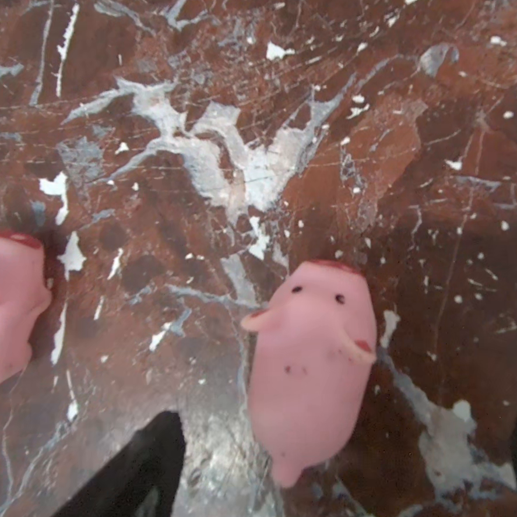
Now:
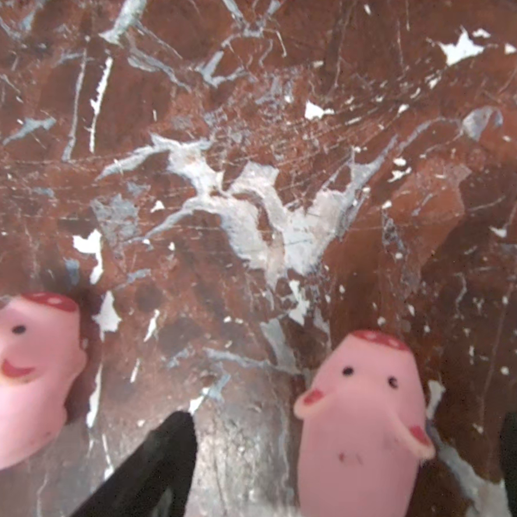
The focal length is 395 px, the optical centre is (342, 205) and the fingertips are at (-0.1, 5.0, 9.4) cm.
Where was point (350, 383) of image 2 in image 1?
[298, 299]
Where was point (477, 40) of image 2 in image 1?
out of view
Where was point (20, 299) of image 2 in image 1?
out of view
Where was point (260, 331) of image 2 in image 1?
[220, 266]
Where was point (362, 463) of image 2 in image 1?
[308, 374]
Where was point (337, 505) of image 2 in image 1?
[283, 416]
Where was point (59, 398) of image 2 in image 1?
[22, 332]
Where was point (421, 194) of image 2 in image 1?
[379, 130]
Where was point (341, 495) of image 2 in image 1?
[287, 407]
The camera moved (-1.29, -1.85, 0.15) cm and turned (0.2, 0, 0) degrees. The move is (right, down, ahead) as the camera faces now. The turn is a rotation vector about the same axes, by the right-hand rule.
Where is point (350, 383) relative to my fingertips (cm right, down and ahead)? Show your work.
Same point in image 1: (298, 299)
Lens distortion: small
Corrected for the turn = (298, 299) rotated by (-0.2, 0, 0) degrees = (298, 300)
Disparity in y = 300 − 383 = -83 px
Pixels from centre = 300 − 205 = 95 px
Depth = (focal length × move down − pixels from centre × move ahead) ÷ disparity = (395 × (-1.85) − 95 × 0.15) ÷ (-83) = (-730.75 − 14.25) ÷ (-83) = -745 ÷ (-83) = 9.0 cm
Right of the camera ≈ 0.2 cm
Down from the camera ≈ 3.8 cm
From the fingertips = (right, down, depth) − fingertips = (0.2, 3.8, 9.0) − (-0.1, 5.0, 9.4) = (0.3, -1.2, -0.4) cm
If I closed now, would that point be between the fingertips? maybe
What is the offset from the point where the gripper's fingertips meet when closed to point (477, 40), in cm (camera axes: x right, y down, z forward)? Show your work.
Same point in image 1: out of view, so can't triangulate
Depth ≈ 12.5 cm
Right of the camera ≈ 4.3 cm
Down from the camera ≈ -4.9 cm
From the fingertips = (right, down, depth) − fingertips = (4.3, -4.9, 12.5) − (-0.1, 5.0, 9.4) = (4.4, -9.9, 3.1) cm
If I closed now, would that point be between the fingertips? no
